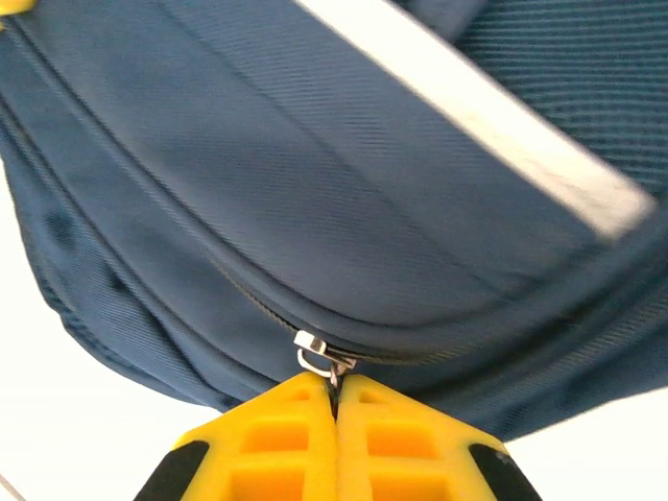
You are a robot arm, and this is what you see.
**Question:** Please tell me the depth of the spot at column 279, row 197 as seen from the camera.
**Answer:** It's 0.094 m away.

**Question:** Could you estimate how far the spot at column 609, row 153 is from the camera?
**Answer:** It's roughly 0.074 m from the lens.

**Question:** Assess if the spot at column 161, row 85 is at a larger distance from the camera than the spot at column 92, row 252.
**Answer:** no

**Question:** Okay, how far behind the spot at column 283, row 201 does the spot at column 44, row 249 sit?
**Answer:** I'd say 0.055 m.

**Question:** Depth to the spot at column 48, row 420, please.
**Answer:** Around 0.246 m.

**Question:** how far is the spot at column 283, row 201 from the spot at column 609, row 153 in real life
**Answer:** Somewhere around 0.065 m.

